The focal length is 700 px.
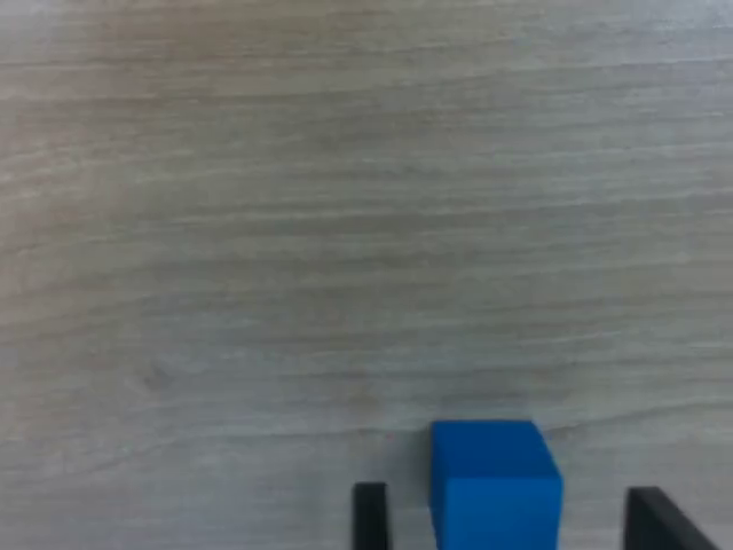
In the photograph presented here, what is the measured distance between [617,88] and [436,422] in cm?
8.8

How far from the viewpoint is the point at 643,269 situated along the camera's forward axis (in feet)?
0.55

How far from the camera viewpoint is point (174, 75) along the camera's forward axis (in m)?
0.15

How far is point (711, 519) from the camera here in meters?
0.19

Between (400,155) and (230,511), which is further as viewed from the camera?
(230,511)

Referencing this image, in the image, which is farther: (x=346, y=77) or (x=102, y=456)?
(x=102, y=456)

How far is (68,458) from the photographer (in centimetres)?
17.5

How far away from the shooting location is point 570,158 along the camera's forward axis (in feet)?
0.52

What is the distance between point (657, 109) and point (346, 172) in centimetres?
7.0

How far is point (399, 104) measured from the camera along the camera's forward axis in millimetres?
153

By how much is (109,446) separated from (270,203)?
0.07 m

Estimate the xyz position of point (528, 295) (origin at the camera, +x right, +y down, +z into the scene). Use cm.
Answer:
(3.9, 0.4, 16.7)

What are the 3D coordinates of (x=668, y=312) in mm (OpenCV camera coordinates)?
(73, 8, 169)

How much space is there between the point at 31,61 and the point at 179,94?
0.03m

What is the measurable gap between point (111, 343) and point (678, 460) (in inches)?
5.68

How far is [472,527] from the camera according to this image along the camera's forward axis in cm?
15.3

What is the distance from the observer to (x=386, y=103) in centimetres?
15.3

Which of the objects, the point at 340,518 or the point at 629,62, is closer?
the point at 629,62

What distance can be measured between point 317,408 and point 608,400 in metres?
0.07

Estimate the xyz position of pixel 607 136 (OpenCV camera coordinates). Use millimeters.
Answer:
(54, -31, 157)

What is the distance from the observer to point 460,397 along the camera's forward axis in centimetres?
17.4
